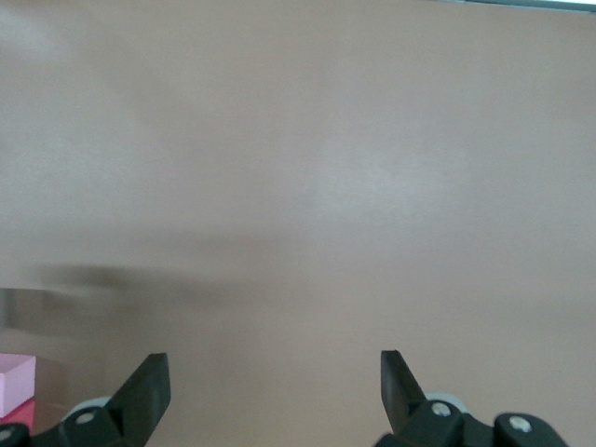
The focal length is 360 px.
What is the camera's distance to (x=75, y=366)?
1.835 feet

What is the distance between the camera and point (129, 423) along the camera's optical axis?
0.377 ft

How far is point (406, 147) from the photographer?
54.1cm

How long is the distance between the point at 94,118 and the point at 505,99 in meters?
0.62

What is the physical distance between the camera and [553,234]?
1.803 ft

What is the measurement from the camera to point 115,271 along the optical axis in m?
0.55

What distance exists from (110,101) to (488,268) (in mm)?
627

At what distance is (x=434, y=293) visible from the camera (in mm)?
554

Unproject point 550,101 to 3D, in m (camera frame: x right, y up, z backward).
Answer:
(0.377, 0.185, -0.537)

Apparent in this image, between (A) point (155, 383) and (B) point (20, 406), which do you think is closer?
(A) point (155, 383)

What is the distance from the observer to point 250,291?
55.4 centimetres

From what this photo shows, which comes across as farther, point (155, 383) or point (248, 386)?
point (248, 386)

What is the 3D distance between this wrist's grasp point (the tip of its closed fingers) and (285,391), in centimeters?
44.8

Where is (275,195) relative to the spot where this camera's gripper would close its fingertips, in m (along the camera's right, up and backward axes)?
(-0.027, 0.105, -0.381)

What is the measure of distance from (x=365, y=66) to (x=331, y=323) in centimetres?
39.1

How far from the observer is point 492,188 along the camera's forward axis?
1.788 ft

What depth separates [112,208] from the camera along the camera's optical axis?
21.45 inches

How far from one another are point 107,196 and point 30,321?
23.3cm

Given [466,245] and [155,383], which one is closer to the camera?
[155,383]

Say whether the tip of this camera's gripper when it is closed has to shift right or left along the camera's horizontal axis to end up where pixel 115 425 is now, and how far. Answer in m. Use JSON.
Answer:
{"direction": "left", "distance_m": 0.043}

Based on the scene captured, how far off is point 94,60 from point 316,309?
1.642 ft

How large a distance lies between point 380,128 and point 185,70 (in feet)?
0.99

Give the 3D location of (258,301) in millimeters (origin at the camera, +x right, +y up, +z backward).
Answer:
(-65, -117, -555)

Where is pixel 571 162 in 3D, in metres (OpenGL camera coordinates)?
(0.412, 0.095, -0.543)

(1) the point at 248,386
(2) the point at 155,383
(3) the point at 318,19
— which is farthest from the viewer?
(1) the point at 248,386

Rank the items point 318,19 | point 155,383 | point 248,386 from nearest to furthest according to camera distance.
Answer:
point 155,383, point 318,19, point 248,386

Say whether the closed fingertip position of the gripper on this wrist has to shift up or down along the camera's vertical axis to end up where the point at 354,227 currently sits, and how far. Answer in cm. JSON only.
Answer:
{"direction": "up", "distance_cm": 5.6}
